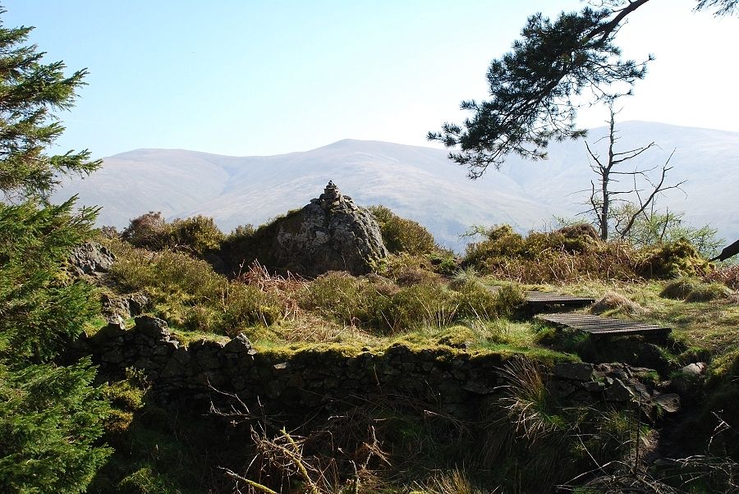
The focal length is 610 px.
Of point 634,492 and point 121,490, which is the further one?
point 121,490

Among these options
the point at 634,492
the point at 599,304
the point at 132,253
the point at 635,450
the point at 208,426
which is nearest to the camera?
the point at 634,492

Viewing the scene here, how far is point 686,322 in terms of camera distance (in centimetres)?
812

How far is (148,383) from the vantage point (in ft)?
24.2

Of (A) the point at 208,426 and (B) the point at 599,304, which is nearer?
(A) the point at 208,426

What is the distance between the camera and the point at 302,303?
10141 millimetres

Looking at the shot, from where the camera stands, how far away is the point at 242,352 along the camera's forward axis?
7.50 m

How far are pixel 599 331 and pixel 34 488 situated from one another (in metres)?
6.11

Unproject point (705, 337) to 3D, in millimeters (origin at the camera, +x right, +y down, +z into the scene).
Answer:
(3993, 1078, 7293)

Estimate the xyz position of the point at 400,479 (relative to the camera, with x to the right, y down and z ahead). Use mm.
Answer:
(314, 2374, 6262)

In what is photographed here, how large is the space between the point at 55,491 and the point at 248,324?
12.7 feet

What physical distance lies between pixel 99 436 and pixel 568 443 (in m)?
4.60

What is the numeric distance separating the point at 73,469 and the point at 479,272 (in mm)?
9715

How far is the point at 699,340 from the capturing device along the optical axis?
7.23m

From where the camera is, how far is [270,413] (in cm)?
736

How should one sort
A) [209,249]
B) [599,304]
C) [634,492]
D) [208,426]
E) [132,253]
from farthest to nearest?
[209,249], [132,253], [599,304], [208,426], [634,492]

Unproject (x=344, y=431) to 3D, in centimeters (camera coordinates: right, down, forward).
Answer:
(-28, 209, 696)

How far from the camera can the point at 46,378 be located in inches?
224

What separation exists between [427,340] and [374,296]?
230cm

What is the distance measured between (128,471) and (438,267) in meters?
8.97

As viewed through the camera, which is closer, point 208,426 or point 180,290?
point 208,426

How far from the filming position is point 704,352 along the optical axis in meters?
6.96

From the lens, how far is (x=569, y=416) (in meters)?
6.29
